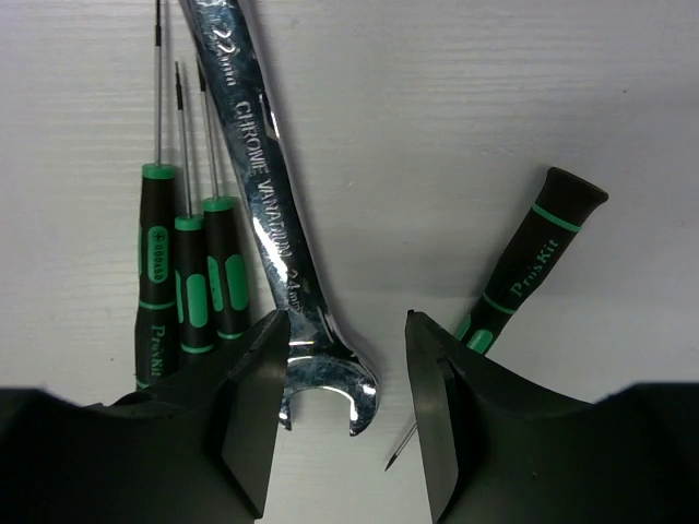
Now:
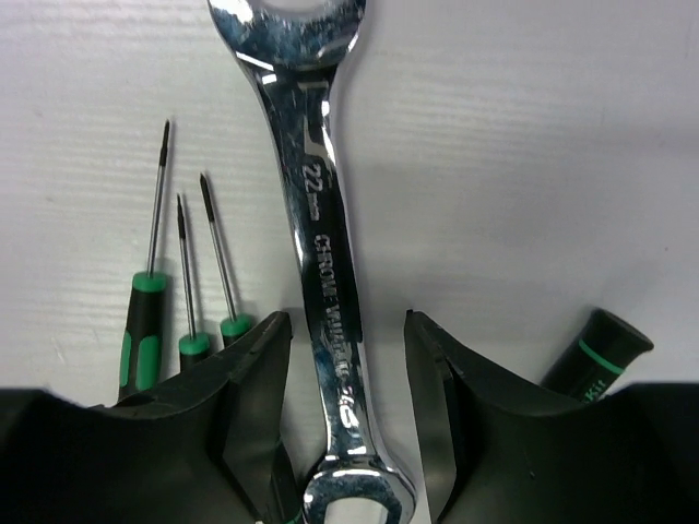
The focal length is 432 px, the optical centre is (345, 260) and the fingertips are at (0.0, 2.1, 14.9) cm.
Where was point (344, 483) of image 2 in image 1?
[303, 372]
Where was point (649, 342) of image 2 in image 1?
[604, 193]
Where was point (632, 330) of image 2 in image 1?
[588, 184]
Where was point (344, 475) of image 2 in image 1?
[301, 363]
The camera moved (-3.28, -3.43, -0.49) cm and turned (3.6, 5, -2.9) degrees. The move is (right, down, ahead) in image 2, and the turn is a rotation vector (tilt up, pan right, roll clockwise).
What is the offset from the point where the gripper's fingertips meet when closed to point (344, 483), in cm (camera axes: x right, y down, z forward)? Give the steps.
Same point in image 1: (303, 372)
Lens distortion: small
Without the rotation = (303, 372) rotated by (-3.6, -5, 2.9) degrees = (257, 400)
Parallax in x = 257 - 344 = -87 px
Pixels from centre = 257 - 345 = -88 px
Depth = (focal length * move right - pixels from centre * move ahead) / parallax = (432 * (-3.28) - (-88) * (-0.49)) / (-87) = (-1416.96 - 43.12) / (-87) = -1460.08 / (-87) = 16.8 cm
Right of the camera = (x - centre x) * depth / focal length = (344 - 345) * 16.8 / 432 = 0.0 cm
Down from the camera = (y - centre y) * depth / focal length = (483 - 260) * 16.8 / 432 = 8.7 cm
From the fingertips = (right, down, depth) - fingertips = (0.0, 8.7, 16.8) - (0.0, 2.1, 14.9) = (0.0, 6.6, 1.9) cm
Between the fingers? no
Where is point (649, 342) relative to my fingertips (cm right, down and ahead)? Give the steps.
Same point in image 1: (604, 193)
Lens distortion: small
Without the rotation = (604, 193) rotated by (-3.6, -5, 2.9) degrees = (556, 235)
Parallax in y = 235 - 342 = -107 px
Pixels from centre = 235 - 260 = -25 px
Depth = (focal length * move down - pixels from centre * move ahead) / parallax = (432 * (-3.43) - (-25) * (-0.49)) / (-107) = (-1481.76 - 12.25) / (-107) = -1494.01 / (-107) = 14.0 cm
Right of the camera = (x - centre x) * depth / focal length = (649 - 345) * 14.0 / 432 = 9.9 cm
Down from the camera = (y - centre y) * depth / focal length = (342 - 260) * 14.0 / 432 = 2.7 cm
From the fingertips = (right, down, depth) - fingertips = (9.9, 2.7, 14.0) - (0.0, 2.1, 14.9) = (9.9, 0.6, -0.9) cm
Between the fingers? no
